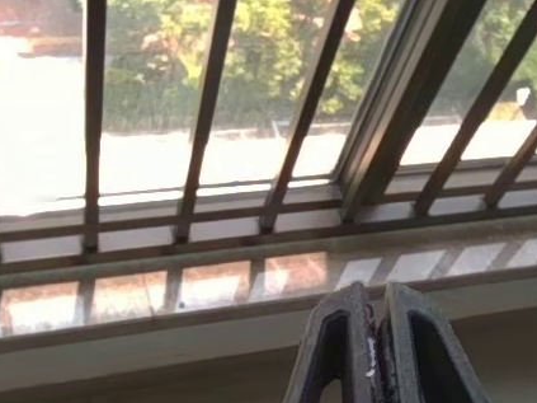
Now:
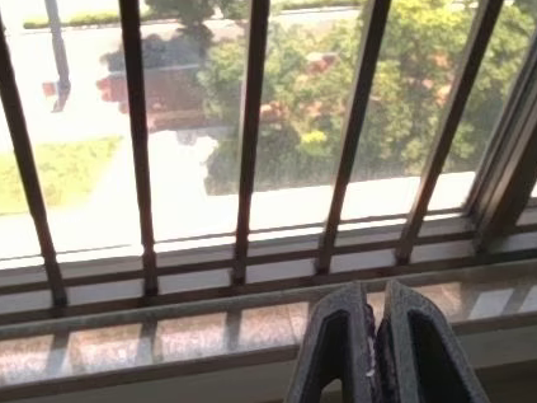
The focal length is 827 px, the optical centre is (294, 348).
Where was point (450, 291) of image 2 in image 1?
[315, 261]
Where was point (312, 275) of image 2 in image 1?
[171, 243]
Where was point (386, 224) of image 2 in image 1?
[251, 189]
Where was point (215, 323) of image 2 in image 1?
[65, 291]
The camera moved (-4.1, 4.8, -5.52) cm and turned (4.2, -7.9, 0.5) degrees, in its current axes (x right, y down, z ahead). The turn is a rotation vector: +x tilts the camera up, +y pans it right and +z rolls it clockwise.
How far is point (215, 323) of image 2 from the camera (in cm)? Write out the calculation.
Same point in image 1: (65, 291)
Lens distortion: small
Without the rotation = (65, 291) rotated by (-4.2, 7.9, -0.5) degrees = (184, 354)
Disparity in x = 184 - 215 = -31 px
Pixels from centre = 184 - 294 = -110 px
Depth = (focal length × move right - pixels from centre × move ahead) / disparity = (827 × (-4.1) - (-110) × (-5.52)) / (-31) = (-3390.7 - 607.2) / (-31) = -3997.9 / (-31) = 129.0 cm
